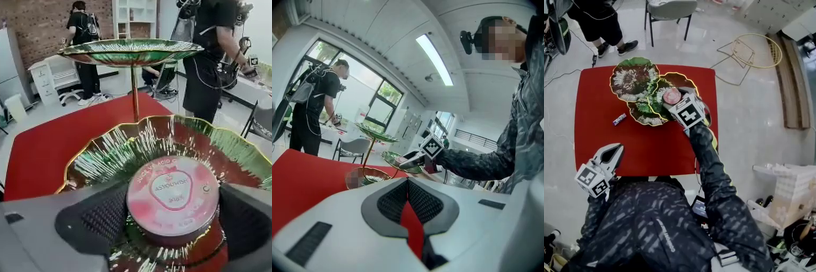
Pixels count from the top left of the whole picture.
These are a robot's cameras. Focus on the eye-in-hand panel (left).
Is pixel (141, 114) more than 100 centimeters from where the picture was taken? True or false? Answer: false
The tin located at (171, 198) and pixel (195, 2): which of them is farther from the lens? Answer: pixel (195, 2)
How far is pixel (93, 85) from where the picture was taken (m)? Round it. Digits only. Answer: 2.29
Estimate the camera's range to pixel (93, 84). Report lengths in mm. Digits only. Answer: 2287
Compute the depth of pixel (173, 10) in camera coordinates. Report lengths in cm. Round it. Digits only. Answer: 220
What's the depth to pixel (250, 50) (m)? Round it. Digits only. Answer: 1.46
